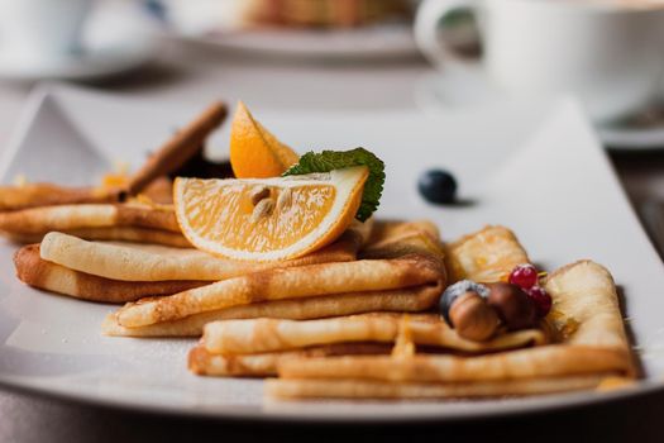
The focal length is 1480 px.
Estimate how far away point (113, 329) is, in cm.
49.7
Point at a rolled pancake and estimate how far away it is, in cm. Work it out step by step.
Location: (540, 365)
Edge pixels: (272, 390), (621, 324)
Apparent size = √((621 − 272)² + (390 − 324)²) = 355 px
Actual size ≈ 10.8 cm
Distance from the camera = focal length × actual size ÷ apparent size = 1480 × 10.8 ÷ 355 = 45.0 cm
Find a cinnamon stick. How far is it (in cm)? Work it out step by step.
Location: (178, 148)
Edge pixels: (128, 193), (225, 106)
Apparent size = √((225 − 128)² + (193 − 106)²) = 130 px
Actual size ≈ 5.5 cm
Distance from the camera = focal length × actual size ÷ apparent size = 1480 × 5.5 ÷ 130 = 62.6 cm
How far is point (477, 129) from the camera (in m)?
0.683
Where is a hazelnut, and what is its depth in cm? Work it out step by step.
Location: (512, 305)
Edge pixels: (491, 284), (534, 325)
Apparent size = √((534 − 491)² + (325 − 284)²) = 59 px
Actual size ≈ 1.9 cm
Distance from the camera = focal length × actual size ÷ apparent size = 1480 × 1.9 ÷ 59 = 47.7 cm
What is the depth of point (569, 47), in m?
0.723
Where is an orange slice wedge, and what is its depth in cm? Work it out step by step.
Location: (267, 212)
Edge pixels: (178, 222), (358, 204)
Apparent size = √((358 − 178)² + (222 − 204)²) = 181 px
Actual size ≈ 6.3 cm
Distance from the camera = focal length × actual size ÷ apparent size = 1480 × 6.3 ÷ 181 = 51.5 cm
